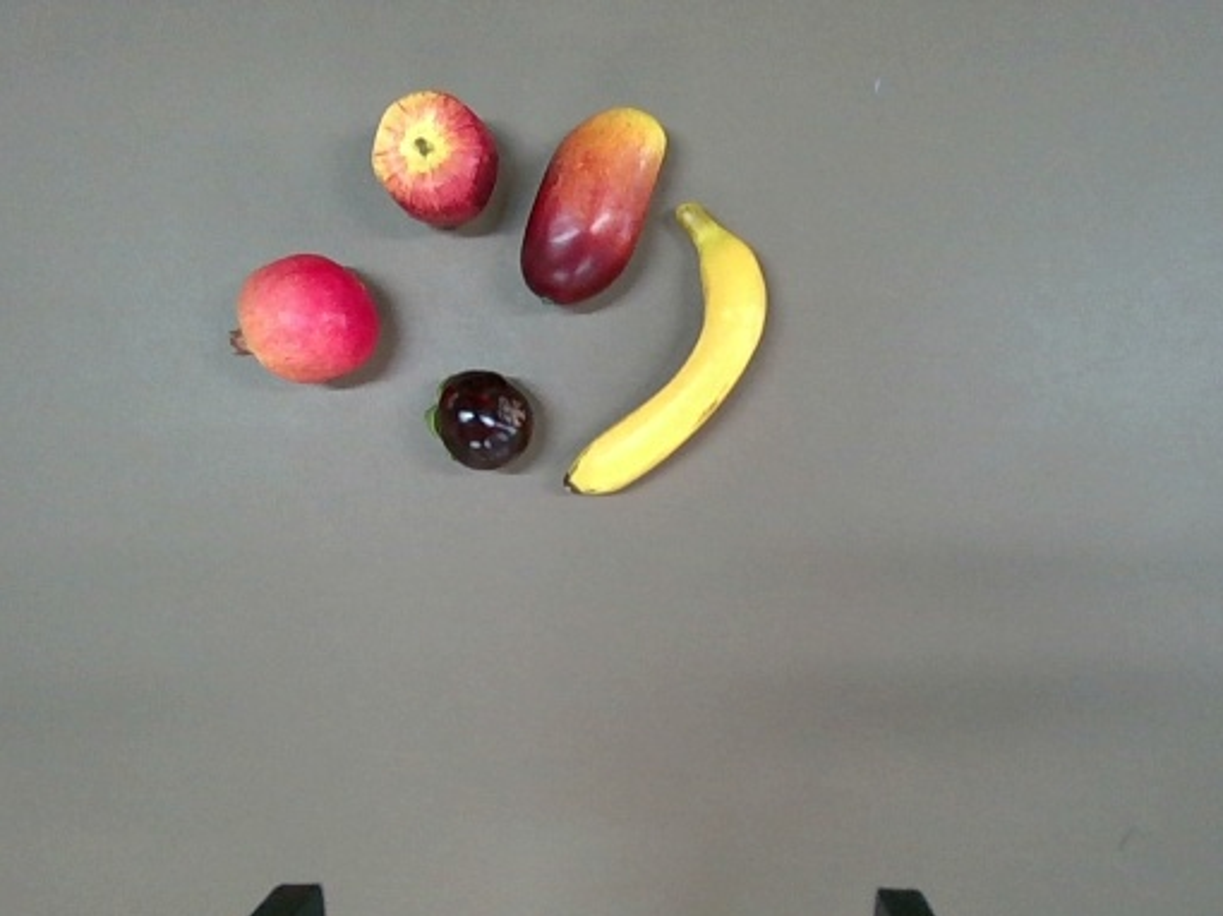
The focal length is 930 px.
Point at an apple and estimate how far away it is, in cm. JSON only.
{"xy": [435, 159], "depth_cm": 52.4}
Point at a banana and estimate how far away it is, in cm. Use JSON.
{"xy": [715, 365], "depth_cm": 56.3}
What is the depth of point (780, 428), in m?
0.606
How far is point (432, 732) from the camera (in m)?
0.644
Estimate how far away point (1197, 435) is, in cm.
60.0
